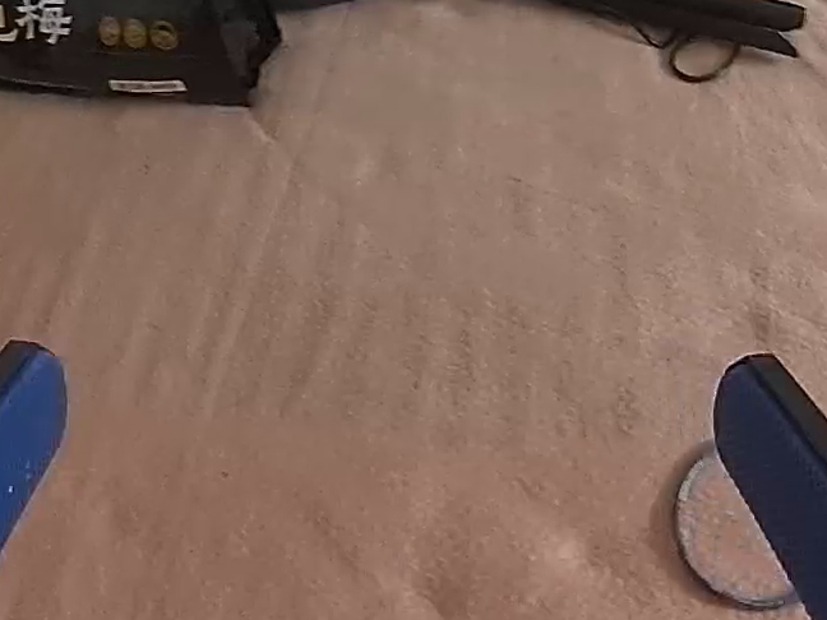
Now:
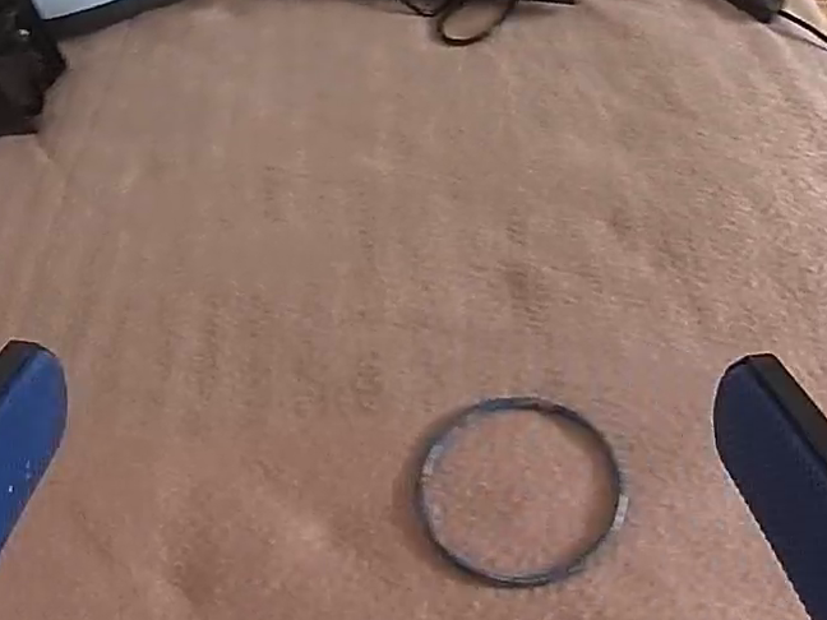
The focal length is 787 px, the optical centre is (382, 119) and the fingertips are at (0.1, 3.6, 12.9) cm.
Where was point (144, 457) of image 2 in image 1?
[396, 464]
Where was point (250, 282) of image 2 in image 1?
[505, 295]
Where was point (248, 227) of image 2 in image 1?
[498, 238]
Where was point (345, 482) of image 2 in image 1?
[603, 504]
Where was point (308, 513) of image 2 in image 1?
[566, 531]
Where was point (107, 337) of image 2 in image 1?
[350, 335]
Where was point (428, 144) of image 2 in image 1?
[670, 178]
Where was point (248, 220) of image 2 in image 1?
[497, 230]
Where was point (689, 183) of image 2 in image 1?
out of view
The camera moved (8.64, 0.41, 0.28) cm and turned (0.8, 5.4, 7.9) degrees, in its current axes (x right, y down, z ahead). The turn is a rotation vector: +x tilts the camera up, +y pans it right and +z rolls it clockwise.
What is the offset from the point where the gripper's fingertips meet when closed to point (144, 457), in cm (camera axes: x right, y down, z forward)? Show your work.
In image 1: (396, 464)
Lens distortion: too large to triangulate
Depth by eye ≈ 26.6 cm
Right of the camera ≈ -8.9 cm
Down from the camera ≈ 12.7 cm
Offset = (right, down, depth) - fingertips = (-8.9, 12.7, 26.6) - (0.1, 3.6, 12.9) = (-9.0, 9.1, 13.7) cm
Is that point where the fingertips would close? no
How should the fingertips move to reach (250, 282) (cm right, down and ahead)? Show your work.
In image 1: (505, 295)
Lens distortion: small
Corrected for the turn = (505, 295) rotated by (-0.8, -5.4, -7.9) degrees = (454, 291)
Shift in x = 454 - 250 = 204 px
Pixels from centre = 454 - 382 = 72 px
Depth = (focal length × move right - pixels from centre × move ahead) / shift = (787 × 8.64 - 72 × 0.28) / 204 = (6799.68 - 20.16) / 204 = 6779.52 / 204 = 33.2 cm
Right of the camera ≈ -5.7 cm
Down from the camera ≈ 7.0 cm
Offset = (right, down, depth) - fingertips = (-5.7, 7.0, 33.2) - (0.1, 3.6, 12.9) = (-5.8, 3.4, 20.3) cm
Is that point where the fingertips would close? no
